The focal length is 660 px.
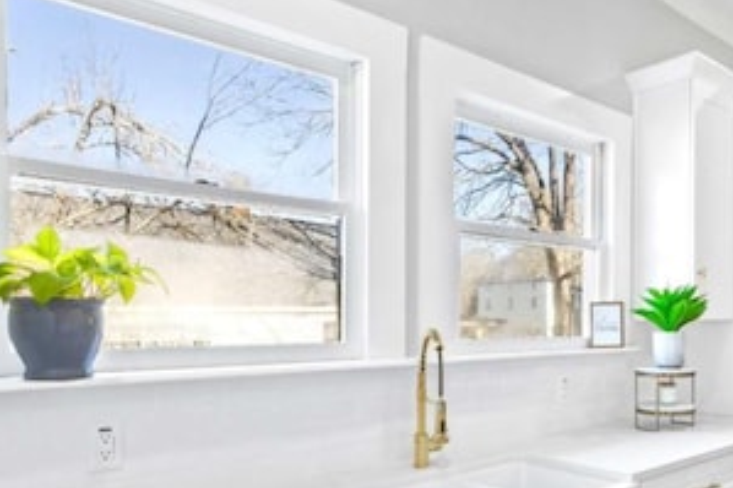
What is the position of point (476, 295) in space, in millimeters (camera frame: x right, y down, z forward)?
(421, 194, 2452)

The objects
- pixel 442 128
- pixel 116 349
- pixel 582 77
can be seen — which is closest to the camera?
pixel 116 349

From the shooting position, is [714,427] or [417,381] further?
[714,427]

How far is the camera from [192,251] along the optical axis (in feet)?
6.43

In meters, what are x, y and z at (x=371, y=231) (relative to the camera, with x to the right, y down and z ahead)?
(0.03, -0.03, 2.11)

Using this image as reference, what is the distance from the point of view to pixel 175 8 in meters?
1.95

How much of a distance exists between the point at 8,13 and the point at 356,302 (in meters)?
1.07

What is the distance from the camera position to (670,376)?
8.14 feet

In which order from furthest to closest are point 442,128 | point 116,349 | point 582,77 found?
1. point 582,77
2. point 442,128
3. point 116,349

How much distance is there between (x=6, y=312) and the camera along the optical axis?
66.5 inches

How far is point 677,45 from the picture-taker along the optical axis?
320 cm

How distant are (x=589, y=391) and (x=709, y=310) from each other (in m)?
0.72

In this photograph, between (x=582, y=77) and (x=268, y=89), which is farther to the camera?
(x=582, y=77)

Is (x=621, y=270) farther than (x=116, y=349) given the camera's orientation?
Yes

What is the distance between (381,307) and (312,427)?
1.35 feet

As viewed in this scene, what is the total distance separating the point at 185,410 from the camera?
178 centimetres

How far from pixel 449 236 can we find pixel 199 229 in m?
0.78

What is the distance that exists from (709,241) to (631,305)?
47 centimetres

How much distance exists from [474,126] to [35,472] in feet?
5.66

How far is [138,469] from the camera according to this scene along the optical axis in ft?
5.63

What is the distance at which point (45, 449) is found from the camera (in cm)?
163

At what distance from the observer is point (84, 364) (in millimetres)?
1574

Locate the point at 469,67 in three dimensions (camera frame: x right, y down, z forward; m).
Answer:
(0.38, -0.61, 2.36)
